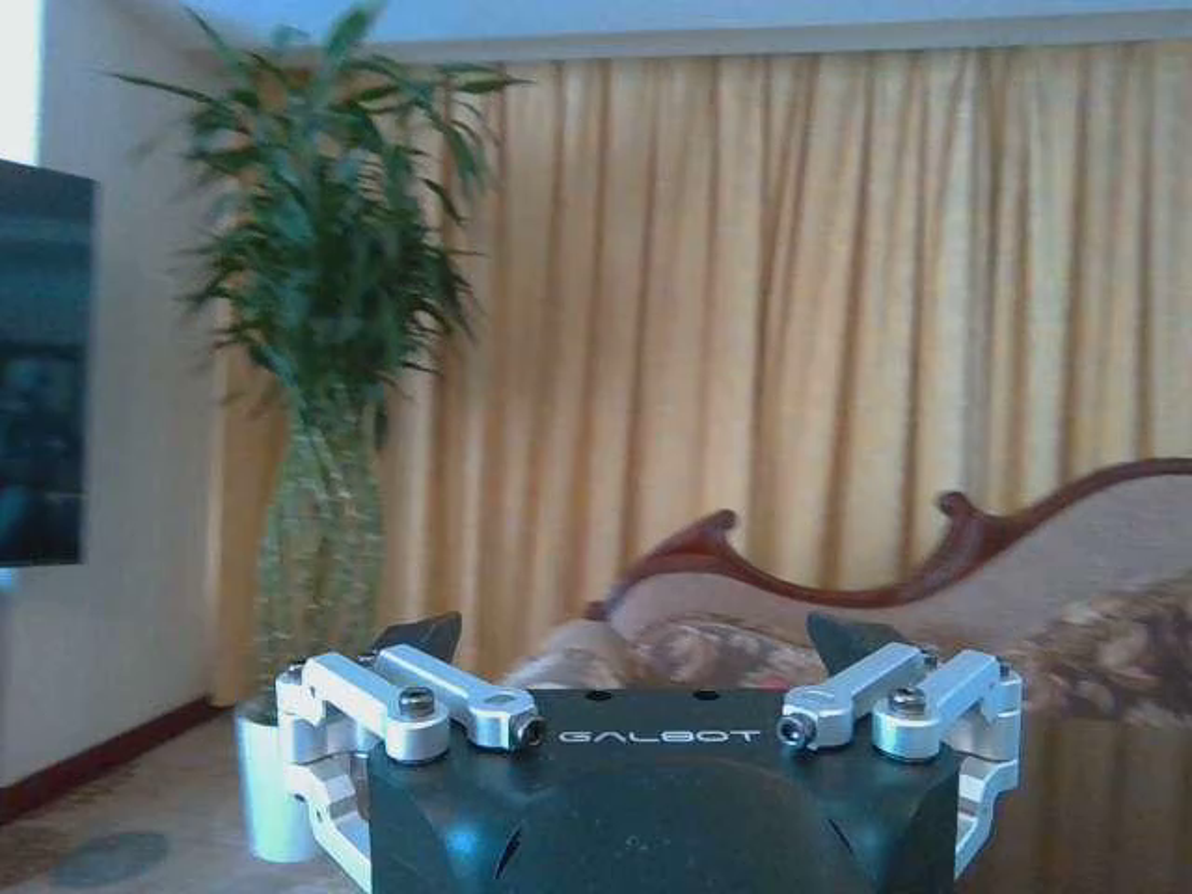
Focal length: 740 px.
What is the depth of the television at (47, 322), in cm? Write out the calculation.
Physical size ~ 94.4 cm
Opposite edges: (47, 170), (47, 563)
Size in pixels = 563 - 170 = 393 px
Depth = focal length * physical size / size in pixels = 740 * 94.4 / 393 = 177.8 cm
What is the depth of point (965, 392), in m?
2.25
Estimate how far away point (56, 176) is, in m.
1.76
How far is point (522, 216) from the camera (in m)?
2.50
